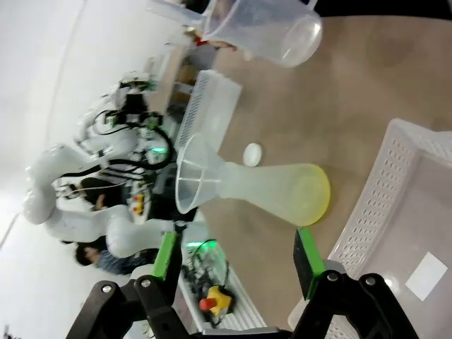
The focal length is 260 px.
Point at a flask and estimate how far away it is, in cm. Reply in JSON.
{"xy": [261, 189], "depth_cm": 33.2}
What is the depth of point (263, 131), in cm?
57.5
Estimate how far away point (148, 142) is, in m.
2.006
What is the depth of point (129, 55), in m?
3.802
